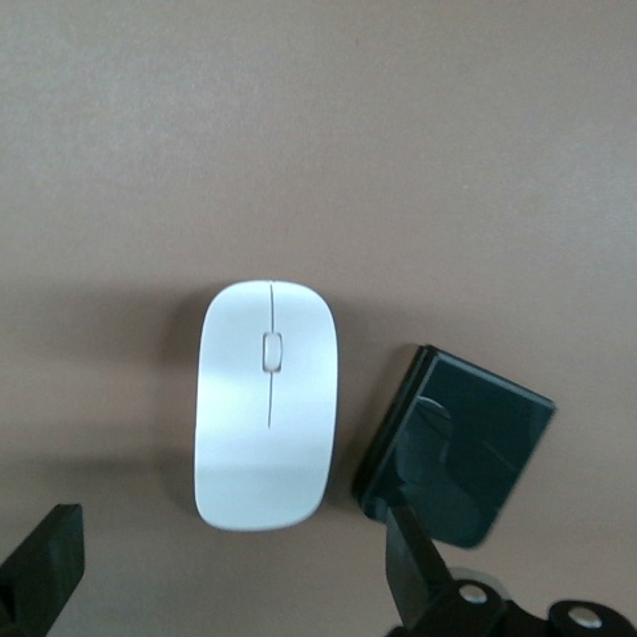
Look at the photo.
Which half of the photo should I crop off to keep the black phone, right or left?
Left
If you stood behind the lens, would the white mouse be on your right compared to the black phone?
No
